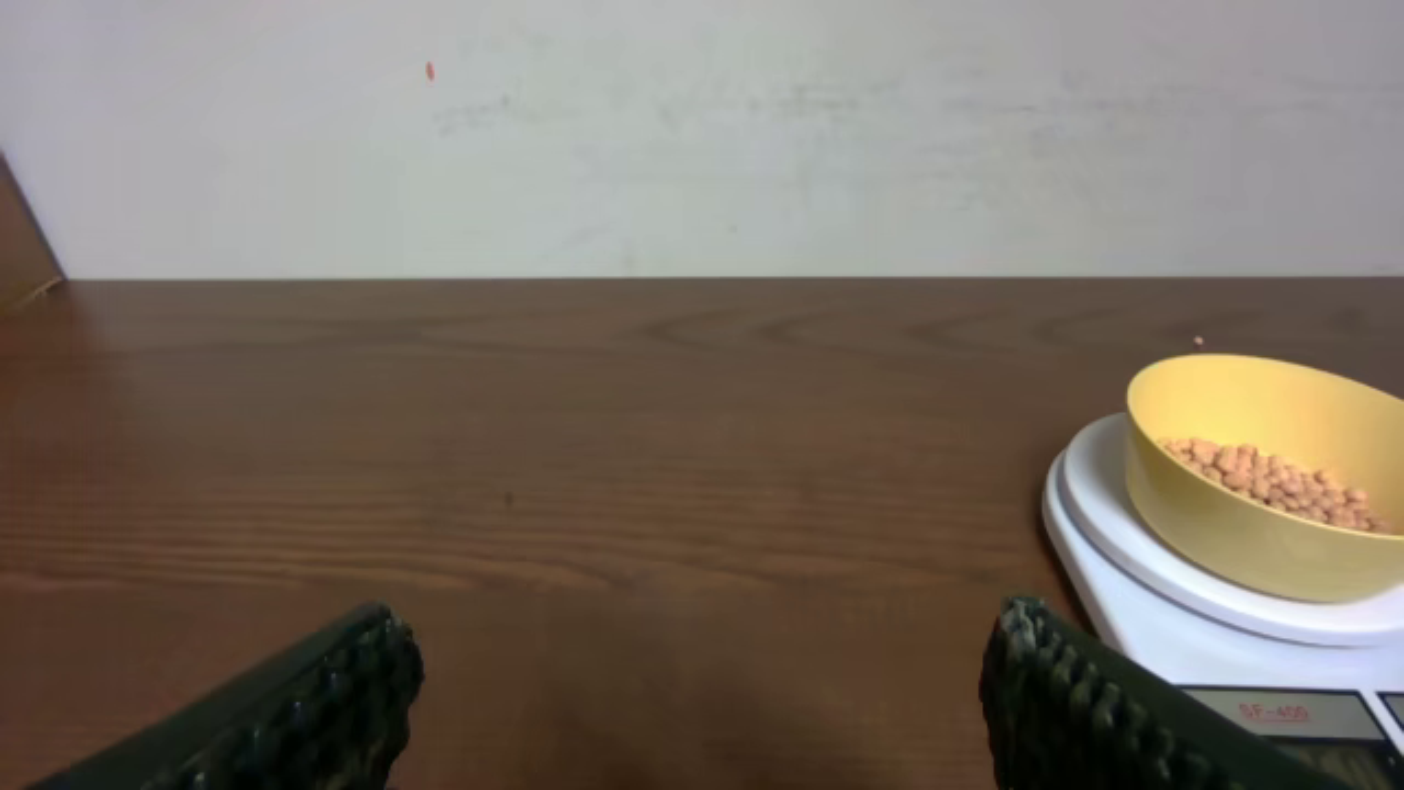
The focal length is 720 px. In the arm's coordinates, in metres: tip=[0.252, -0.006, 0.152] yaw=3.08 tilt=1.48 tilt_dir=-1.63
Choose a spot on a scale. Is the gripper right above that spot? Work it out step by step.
Scale: pixel (1288, 661)
Going straight down, the gripper lands: below the image
Offset right in the image ≈ 0.215 m
Offset up in the image ≈ 0.107 m
Image right, in the arm's axes = (cos(yaw), sin(yaw)) = (cos(3.08), sin(3.08)) = (-0.998, 0.062)
Image up, in the arm's axes = (-sin(yaw), cos(yaw)) = (-0.062, -0.998)
Move = offset right · image right + offset up · image up = 0.215 · (-0.998, 0.062) + 0.107 · (-0.062, -0.998) = (-0.221, -0.093) m
Target = tip + move = (0.252, -0.006) + (-0.221, -0.093) = (0.031, -0.099) m
Length of the move = √((-0.221)² + (-0.093)²) = 0.240 m
Lined up (within 0.02 m)? 0.240 ≥ 0.02, so no
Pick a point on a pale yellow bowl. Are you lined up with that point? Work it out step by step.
Pale yellow bowl: pixel (1225, 398)
Going straight down, the gripper lands: below the image
Offset right in the image ≈ 0.241 m
Offset up in the image ≈ 0.216 m
Image right, in the arm's axes = (cos(yaw), sin(yaw)) = (cos(3.08), sin(3.08)) = (-0.998, 0.062)
Image up, in the arm's axes = (-sin(yaw), cos(yaw)) = (-0.062, -0.998)
Move = offset right · image right + offset up · image up = 0.241 · (-0.998, 0.062) + 0.216 · (-0.062, -0.998) = (-0.254, -0.201) m
Target = tip + move = (0.252, -0.006) + (-0.254, -0.201) = (-0.002, -0.207) m
Length of the move = √((-0.254)² + (-0.201)²) = 0.324 m
Lined up (within 0.02 m)? 0.324 ≥ 0.02, so no
